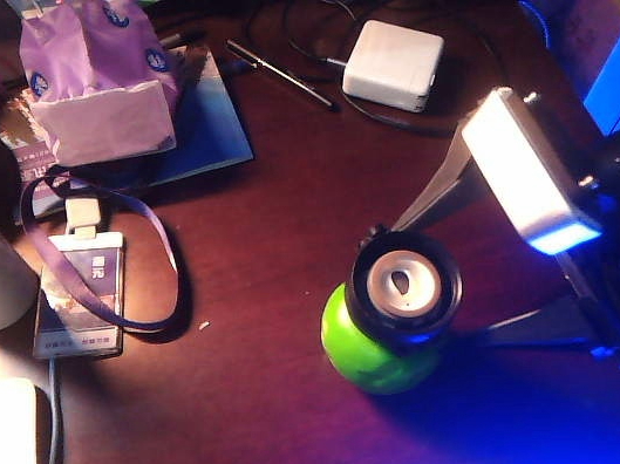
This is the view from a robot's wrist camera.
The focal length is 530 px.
<question>Is the white power adapter located at column 390, row 67's width under 0.052 m?</question>
<answer>No.</answer>
<question>What is the direct line distance between the purple bag located at column 99, row 69 and the white power adapter located at column 390, row 67? Tell me briefly.</question>
<answer>About 0.252 m apart.</answer>
<question>I'm trying to figure out if the white power adapter located at column 390, row 67 or the purple bag located at column 99, row 69 is closer to the camera. Which? Answer in a sentence.</question>
<answer>The purple bag is closer to the camera.</answer>
